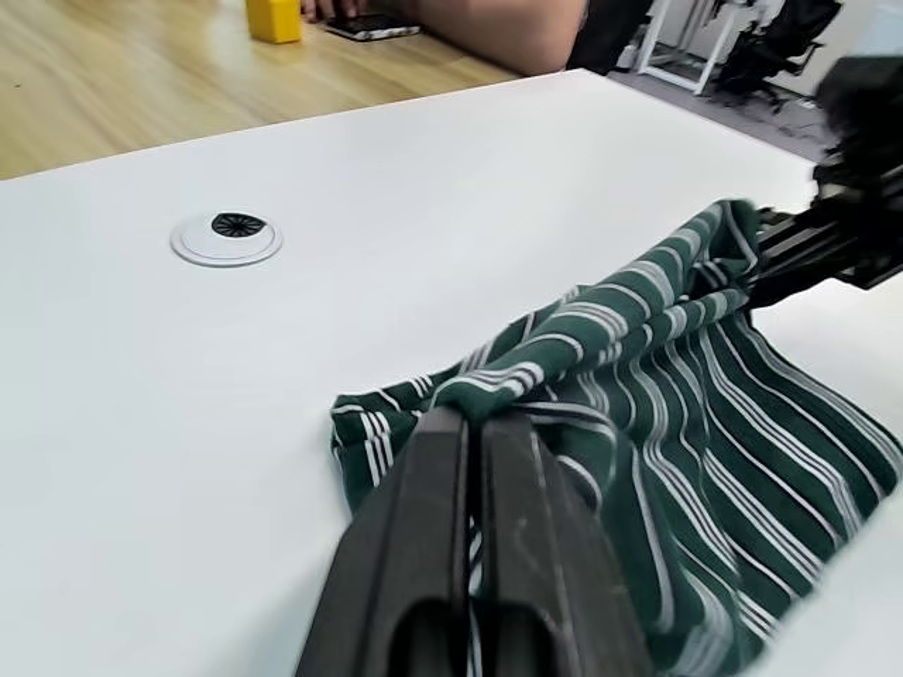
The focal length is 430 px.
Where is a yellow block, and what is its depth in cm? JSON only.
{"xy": [274, 20], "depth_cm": 52.7}
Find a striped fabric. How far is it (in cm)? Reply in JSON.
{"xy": [725, 471], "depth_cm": 19.8}
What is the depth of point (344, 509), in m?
0.168
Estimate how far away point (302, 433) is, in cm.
18.5
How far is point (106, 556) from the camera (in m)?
0.146
